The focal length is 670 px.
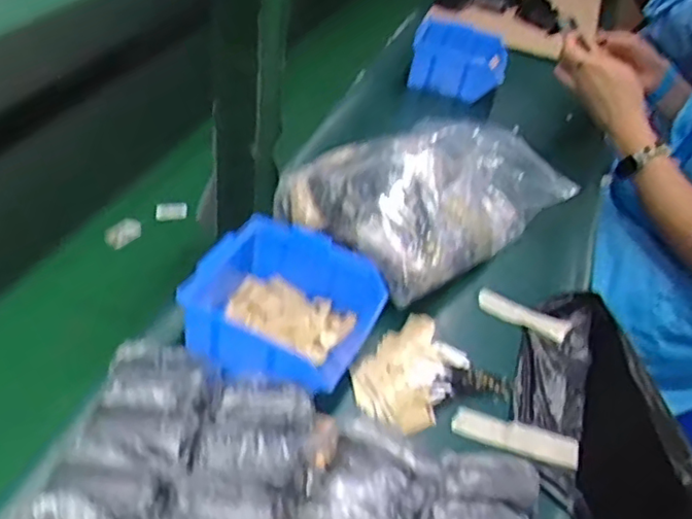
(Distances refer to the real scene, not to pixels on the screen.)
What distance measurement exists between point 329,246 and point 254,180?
3.38 inches

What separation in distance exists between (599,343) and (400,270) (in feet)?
0.672

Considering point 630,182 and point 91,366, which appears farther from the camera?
point 630,182

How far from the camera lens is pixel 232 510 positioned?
408mm

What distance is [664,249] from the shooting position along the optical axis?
2.782 feet

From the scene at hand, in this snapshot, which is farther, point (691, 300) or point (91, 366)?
point (691, 300)

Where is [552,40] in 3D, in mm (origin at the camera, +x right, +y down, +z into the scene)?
(280, -296, 908)

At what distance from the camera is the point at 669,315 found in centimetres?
90.0

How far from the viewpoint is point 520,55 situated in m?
1.018

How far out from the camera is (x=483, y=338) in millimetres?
617

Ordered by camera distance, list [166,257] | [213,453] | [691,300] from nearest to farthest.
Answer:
[213,453] < [166,257] < [691,300]

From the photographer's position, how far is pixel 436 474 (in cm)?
43.6

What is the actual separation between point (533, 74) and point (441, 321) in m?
0.542

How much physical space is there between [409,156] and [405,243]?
0.391ft

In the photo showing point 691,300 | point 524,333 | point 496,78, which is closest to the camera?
point 524,333

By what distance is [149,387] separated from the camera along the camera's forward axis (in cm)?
46.3

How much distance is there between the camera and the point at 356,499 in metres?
0.425

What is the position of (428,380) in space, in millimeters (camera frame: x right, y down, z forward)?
(69, 101, 561)

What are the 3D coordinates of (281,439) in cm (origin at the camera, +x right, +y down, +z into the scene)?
(-4.3, 12.0, 44.8)

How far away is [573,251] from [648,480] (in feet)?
0.797

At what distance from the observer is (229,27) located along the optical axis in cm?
50.0

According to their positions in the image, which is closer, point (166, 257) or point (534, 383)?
point (534, 383)

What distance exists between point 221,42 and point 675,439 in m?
0.548
